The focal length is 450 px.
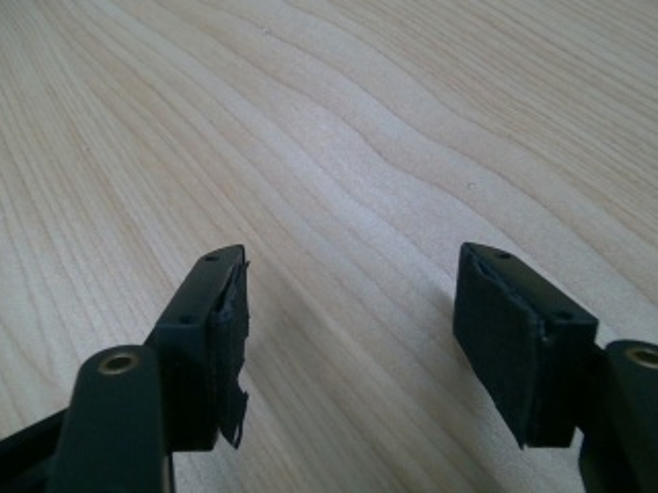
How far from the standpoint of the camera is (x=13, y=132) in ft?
0.476

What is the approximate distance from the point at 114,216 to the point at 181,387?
80mm

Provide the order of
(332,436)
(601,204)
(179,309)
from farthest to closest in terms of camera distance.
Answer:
(601,204) > (332,436) > (179,309)

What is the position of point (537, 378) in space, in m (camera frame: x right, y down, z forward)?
(0.031, 0.020, 0.067)

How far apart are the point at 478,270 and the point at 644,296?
57 millimetres

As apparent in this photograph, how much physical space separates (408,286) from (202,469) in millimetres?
64

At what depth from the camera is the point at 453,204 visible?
0.124 metres

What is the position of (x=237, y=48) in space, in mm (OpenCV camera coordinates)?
(-32, -70, 155)

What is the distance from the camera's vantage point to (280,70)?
0.149m

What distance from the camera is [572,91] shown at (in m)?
0.138

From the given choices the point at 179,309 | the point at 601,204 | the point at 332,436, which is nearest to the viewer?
the point at 179,309

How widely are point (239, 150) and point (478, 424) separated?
9.8cm

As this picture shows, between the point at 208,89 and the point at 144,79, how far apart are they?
2.4 centimetres

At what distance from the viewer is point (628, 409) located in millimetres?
56

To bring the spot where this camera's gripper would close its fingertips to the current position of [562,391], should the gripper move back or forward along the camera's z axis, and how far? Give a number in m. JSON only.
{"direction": "back", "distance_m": 0.045}

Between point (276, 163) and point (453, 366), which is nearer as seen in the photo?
point (453, 366)

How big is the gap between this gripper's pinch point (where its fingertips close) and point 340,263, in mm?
6

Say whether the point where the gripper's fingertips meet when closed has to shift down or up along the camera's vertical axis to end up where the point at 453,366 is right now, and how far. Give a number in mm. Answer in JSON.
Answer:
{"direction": "down", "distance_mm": 22}

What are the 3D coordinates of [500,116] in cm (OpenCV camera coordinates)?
(5.2, -3.9, 13.6)

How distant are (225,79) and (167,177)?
4.1 centimetres

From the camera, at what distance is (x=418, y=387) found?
104mm

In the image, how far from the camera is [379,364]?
0.107 meters

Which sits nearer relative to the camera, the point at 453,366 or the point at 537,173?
the point at 453,366

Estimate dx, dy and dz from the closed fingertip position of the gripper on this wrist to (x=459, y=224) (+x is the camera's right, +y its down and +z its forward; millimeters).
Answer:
(30, -12, 9)

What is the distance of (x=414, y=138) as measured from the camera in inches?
5.28

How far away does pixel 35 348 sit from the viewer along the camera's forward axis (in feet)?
0.369
